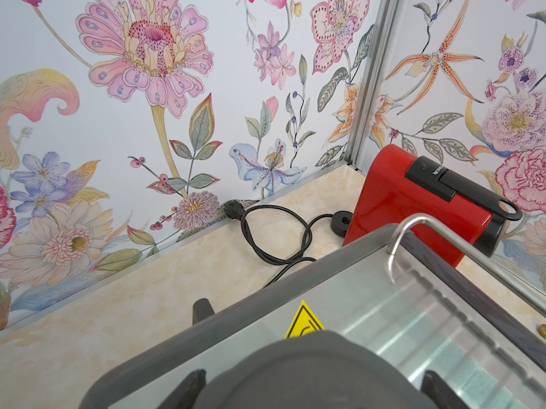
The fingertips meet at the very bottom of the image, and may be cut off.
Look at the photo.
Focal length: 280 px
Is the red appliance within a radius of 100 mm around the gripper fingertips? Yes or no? No
